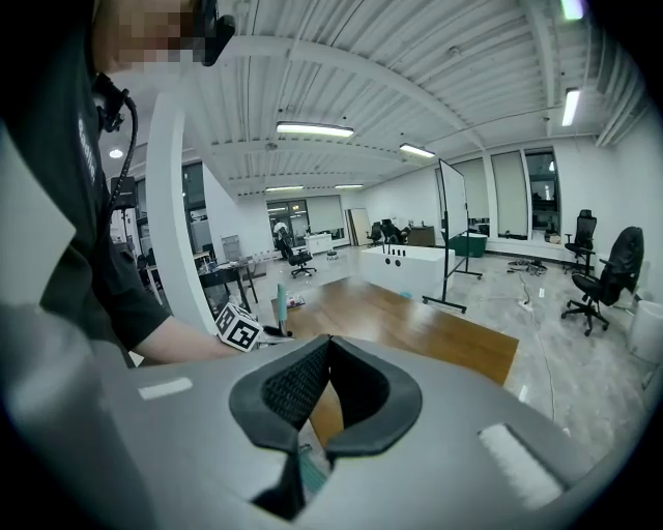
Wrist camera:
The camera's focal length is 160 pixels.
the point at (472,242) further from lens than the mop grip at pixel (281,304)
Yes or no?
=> Yes
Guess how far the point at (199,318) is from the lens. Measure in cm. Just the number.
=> 97.0
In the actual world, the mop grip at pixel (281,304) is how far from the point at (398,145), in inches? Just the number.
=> 167.4
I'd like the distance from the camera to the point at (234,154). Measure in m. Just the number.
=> 2.246
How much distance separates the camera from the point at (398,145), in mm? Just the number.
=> 3096
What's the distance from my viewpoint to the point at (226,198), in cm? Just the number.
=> 448.7
